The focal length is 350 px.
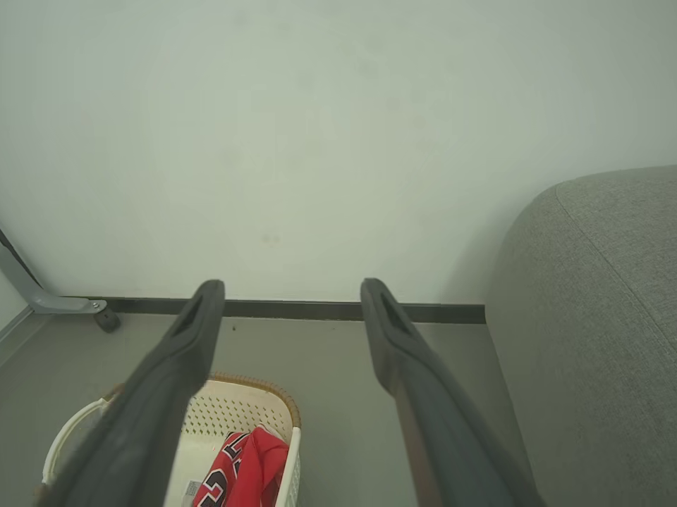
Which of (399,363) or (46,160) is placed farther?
(46,160)

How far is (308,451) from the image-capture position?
0.507m

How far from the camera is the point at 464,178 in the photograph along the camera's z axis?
53.8cm

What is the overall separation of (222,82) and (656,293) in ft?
1.793

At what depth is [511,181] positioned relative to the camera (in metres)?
0.531

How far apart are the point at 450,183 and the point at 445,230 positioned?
8.3cm

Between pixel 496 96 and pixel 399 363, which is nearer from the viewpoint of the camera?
pixel 399 363

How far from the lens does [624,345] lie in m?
0.262

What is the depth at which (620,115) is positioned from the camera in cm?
46.3

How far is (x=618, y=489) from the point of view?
0.228 metres

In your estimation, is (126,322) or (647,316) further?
(126,322)

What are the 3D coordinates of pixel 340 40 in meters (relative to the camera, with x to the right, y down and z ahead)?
(0.002, -0.273, 0.457)

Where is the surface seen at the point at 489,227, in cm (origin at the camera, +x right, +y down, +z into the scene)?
(24.2, -4.0, 57.7)

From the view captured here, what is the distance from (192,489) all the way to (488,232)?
61.2cm

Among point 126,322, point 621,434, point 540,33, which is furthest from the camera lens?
point 126,322

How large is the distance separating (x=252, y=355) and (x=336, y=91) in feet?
1.630

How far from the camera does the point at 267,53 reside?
0.474 m

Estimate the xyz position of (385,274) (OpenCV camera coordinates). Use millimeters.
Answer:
(88, 40, 653)

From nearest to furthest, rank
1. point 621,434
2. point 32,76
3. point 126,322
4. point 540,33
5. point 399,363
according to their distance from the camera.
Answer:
point 399,363 → point 621,434 → point 540,33 → point 32,76 → point 126,322

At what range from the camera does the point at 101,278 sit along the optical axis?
0.760 meters

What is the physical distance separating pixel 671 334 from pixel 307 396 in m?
0.486

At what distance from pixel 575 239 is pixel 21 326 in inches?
42.99

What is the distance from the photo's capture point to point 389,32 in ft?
1.466
